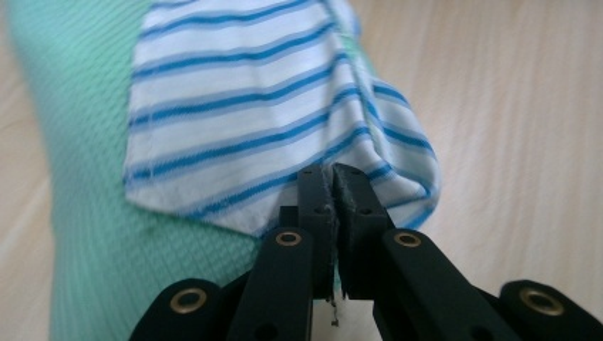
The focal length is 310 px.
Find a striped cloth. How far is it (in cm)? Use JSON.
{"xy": [260, 101], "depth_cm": 10.8}
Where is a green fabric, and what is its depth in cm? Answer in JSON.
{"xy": [131, 250], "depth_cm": 10.8}
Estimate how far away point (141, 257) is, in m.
0.107
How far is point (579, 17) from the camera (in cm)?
15.2
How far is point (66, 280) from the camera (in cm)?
10.4
